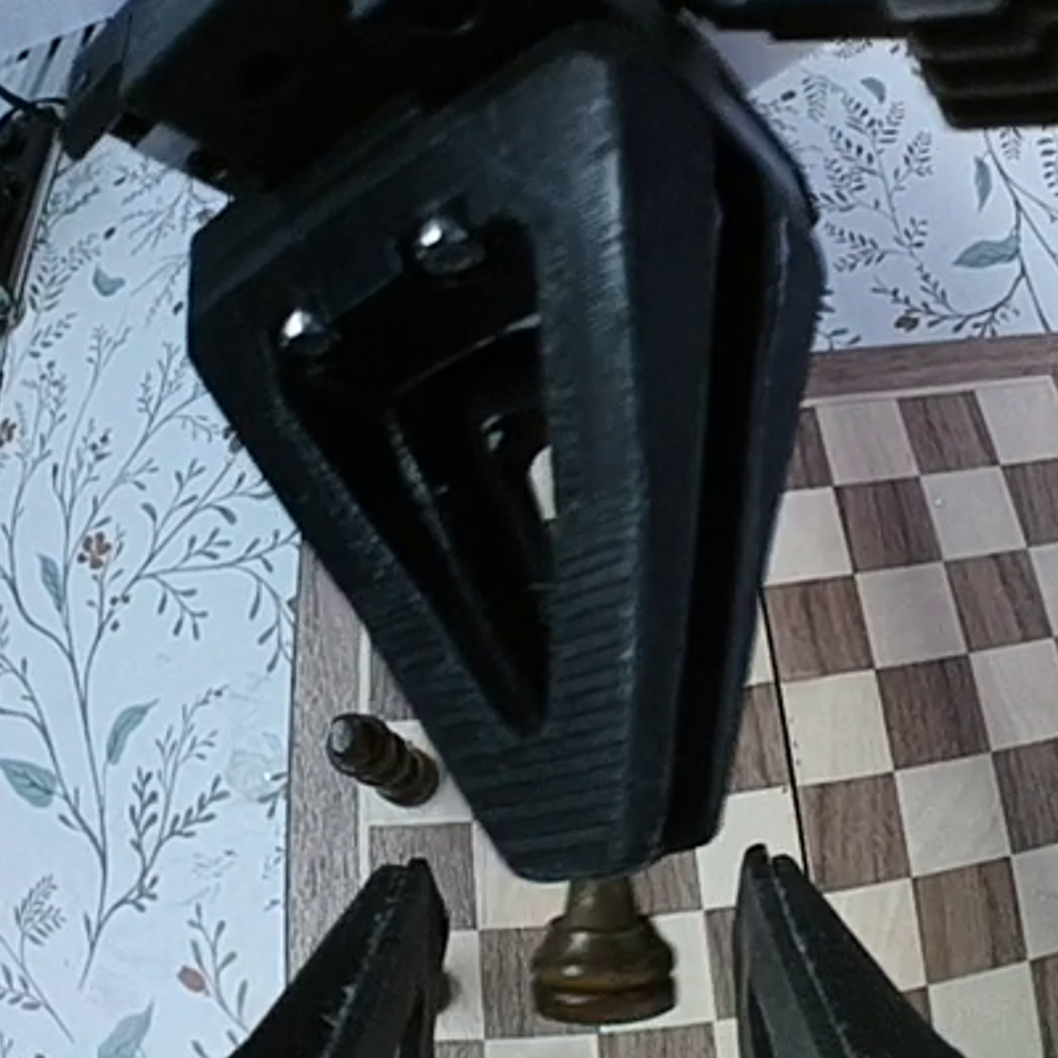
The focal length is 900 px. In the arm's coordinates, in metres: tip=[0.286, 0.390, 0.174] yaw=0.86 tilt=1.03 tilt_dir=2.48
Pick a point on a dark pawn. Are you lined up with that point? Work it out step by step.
Dark pawn: at (363, 747)
Going straight down, the gripper lands at: (582, 899)
Error right in the picture ≈ -0.056 m
Error up in the picture ≈ 0.043 m
Picture right, in the arm's axes = (cos(yaw), sin(yaw)) = (cos(0.86), sin(0.86)) = (0.652, 0.758)
Picture up, in the arm's axes = (-sin(yaw), cos(yaw)) = (-0.758, 0.652)
Move = error right × picture right + error up × picture up = -0.056 × (0.652, 0.758) + 0.043 × (-0.758, 0.652) = (-0.069, -0.014) m
Target = tip + move = (0.286, 0.390) + (-0.069, -0.014) = (0.217, 0.376) m
Distance to move = √((-0.069)² + (-0.014)²) = 0.070 m
Lined up (within 0.02 m)? 0.070 ≥ 0.02, so no
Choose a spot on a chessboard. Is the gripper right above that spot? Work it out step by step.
Chessboard: at (985, 749)
Going straight down, the gripper lands at: (582, 899)
Error right in the picture ≈ 0.105 m
Error up in the picture ≈ 0.043 m
Picture right, in the arm's axes = (cos(yaw), sin(yaw)) = (cos(0.86), sin(0.86)) = (0.652, 0.758)
Picture up, in the arm's axes = (-sin(yaw), cos(yaw)) = (-0.758, 0.652)
Move = error right × picture right + error up × picture up = 0.105 × (0.652, 0.758) + 0.043 × (-0.758, 0.652) = (0.036, 0.108) m
Target = tip + move = (0.286, 0.390) + (0.036, 0.108) = (0.322, 0.498) m
Distance to move = √(0.036² + 0.108²) = 0.114 m
Lined up (within 0.02 m)? 0.114 ≥ 0.02, so no
